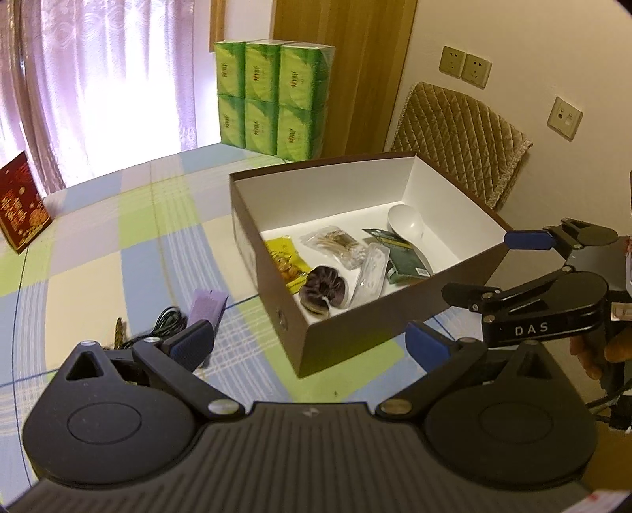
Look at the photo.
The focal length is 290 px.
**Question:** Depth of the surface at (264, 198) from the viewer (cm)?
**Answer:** 42.5 cm or so.

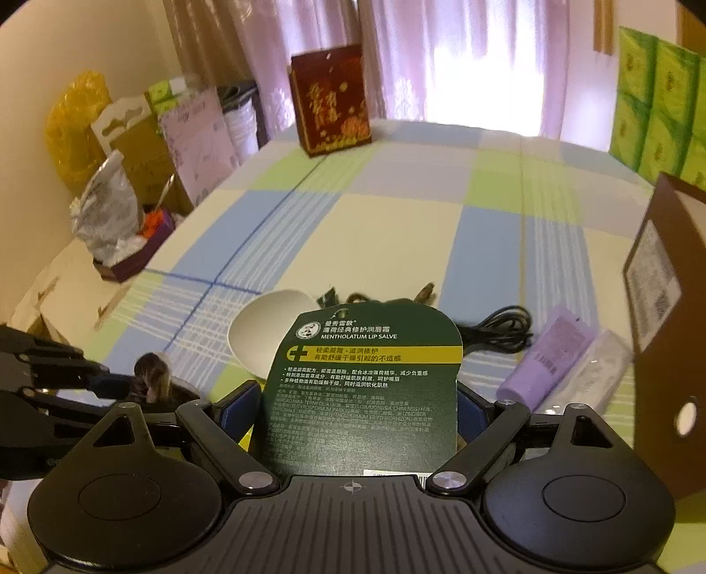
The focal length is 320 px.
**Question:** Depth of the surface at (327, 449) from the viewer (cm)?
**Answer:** 11.4 cm or so.

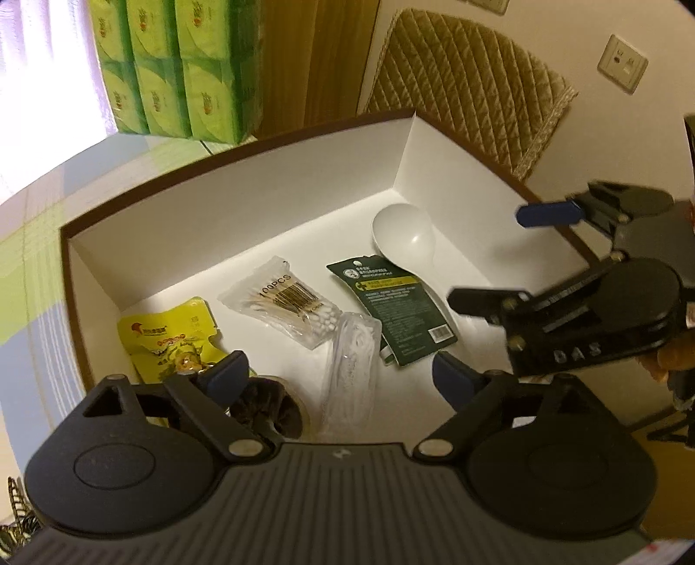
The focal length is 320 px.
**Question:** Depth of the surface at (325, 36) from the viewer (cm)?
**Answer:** 57.5 cm or so.

